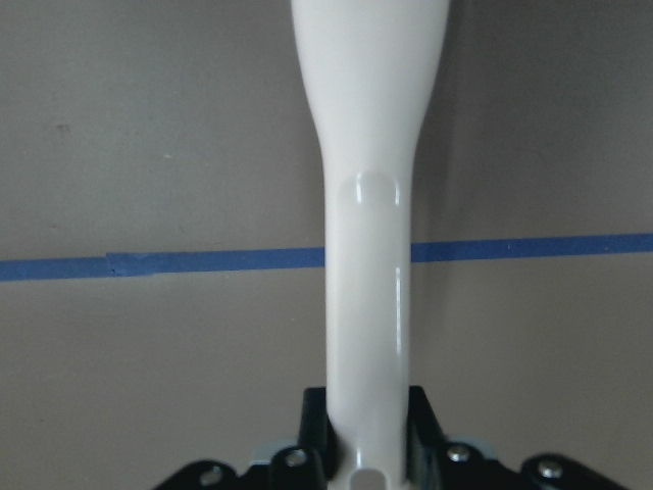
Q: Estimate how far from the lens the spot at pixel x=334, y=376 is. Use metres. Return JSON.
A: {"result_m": 0.130}
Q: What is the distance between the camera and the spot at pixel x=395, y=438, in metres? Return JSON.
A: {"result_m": 0.131}
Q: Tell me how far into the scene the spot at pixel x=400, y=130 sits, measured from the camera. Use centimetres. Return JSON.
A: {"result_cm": 11.8}
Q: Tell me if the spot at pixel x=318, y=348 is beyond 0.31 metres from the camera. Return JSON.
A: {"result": false}
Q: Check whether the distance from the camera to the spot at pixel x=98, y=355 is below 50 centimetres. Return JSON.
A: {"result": true}
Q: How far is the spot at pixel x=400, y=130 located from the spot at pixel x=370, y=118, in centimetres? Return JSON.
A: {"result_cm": 0.8}
